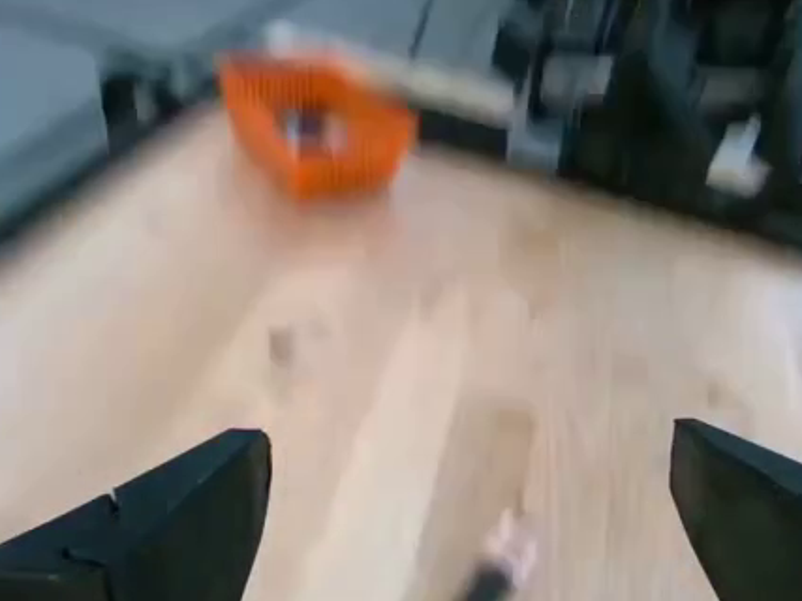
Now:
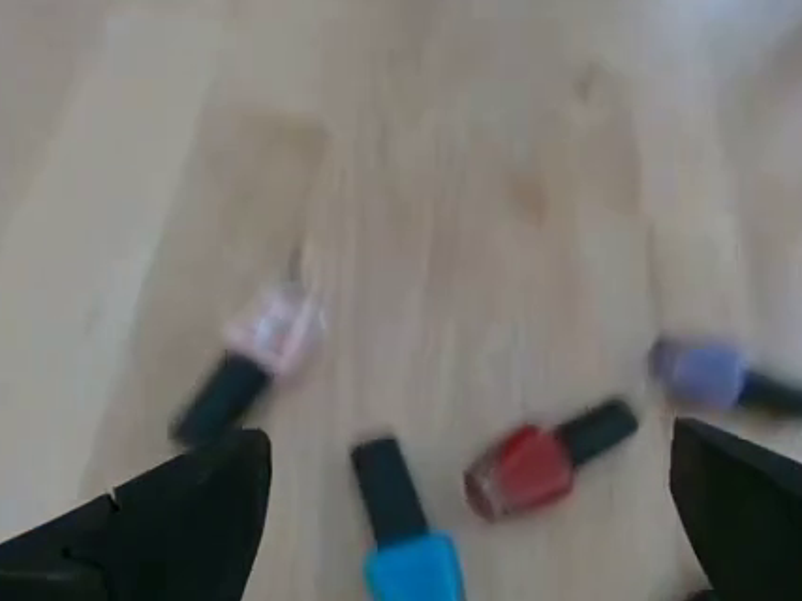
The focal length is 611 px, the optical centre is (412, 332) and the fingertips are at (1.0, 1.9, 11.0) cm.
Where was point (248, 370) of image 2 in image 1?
[494, 575]
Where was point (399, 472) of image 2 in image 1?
out of view
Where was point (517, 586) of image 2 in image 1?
out of view
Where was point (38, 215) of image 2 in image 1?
[363, 460]
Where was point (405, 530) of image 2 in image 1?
out of view
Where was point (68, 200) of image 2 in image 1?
[380, 451]
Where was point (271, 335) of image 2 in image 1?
[508, 552]
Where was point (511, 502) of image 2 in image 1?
out of view
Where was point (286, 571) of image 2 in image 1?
out of view
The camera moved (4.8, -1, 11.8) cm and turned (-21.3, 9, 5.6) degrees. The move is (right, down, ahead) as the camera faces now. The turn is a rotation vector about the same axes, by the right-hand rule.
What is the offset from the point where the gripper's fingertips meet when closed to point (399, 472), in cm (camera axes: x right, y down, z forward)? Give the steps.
In image 1: out of view, so can't triangulate
Estimated depth: about 17.7 cm
Right of the camera = (x - centre x) * depth / focal length = (399 - 412) * 17.7 / 611 = -0.4 cm
Down from the camera = (y - centre y) * depth / focal length = (472 - 332) * 17.7 / 611 = 4.1 cm
Offset = (right, down, depth) - fingertips = (-0.4, 4.1, 17.7) - (1.0, 1.9, 11.0) = (-1.4, 2.2, 6.7) cm
Would closing now pinch that exact spot? no
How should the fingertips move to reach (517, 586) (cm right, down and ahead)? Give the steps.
In image 1: out of view, so can't triangulate
Estimated depth: about 18.3 cm
Right of the camera = (x - centre x) * depth / focal length = (517 - 412) * 18.3 / 611 = 3.1 cm
Down from the camera = (y - centre y) * depth / focal length = (586 - 332) * 18.3 / 611 = 7.6 cm
Offset = (right, down, depth) - fingertips = (3.1, 7.6, 18.3) - (1.0, 1.9, 11.0) = (2.1, 5.7, 7.3) cm
Would closing now pinch that exact spot? no
